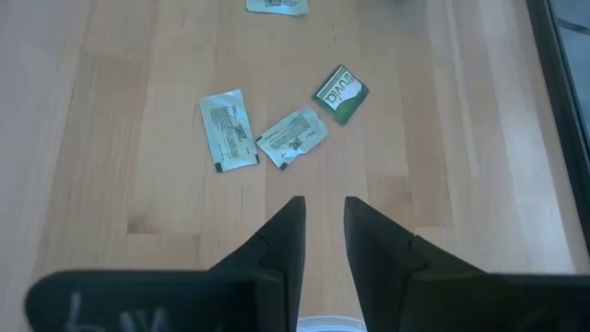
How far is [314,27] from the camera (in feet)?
0.961

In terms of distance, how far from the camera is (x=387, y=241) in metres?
0.070

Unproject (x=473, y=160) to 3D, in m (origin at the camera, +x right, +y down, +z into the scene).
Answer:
(0.193, -0.006, 0.320)

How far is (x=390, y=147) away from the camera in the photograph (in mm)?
287

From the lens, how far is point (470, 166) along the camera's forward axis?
31.7 cm

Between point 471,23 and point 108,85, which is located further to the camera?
point 471,23

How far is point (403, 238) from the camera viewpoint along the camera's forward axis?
0.071 metres

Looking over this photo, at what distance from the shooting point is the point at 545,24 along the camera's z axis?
1.340ft

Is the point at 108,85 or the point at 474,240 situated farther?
the point at 474,240

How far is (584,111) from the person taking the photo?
0.366 m

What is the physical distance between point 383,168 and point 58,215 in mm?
252

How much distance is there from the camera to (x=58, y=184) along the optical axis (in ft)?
0.628

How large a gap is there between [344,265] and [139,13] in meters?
0.262

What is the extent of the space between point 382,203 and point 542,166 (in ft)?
0.781

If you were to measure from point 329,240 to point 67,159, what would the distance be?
197 mm

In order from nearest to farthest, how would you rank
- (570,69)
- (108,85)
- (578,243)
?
(108,85) → (578,243) → (570,69)

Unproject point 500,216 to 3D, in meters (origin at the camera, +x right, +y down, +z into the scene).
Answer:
(0.218, 0.054, 0.313)

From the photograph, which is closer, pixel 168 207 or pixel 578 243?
pixel 168 207

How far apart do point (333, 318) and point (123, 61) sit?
0.250m

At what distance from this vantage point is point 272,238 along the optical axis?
0.230ft

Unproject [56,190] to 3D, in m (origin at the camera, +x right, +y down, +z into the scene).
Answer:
(-0.153, 0.016, 0.190)

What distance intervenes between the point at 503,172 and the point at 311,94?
238mm

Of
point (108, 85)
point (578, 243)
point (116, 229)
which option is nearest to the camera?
point (116, 229)
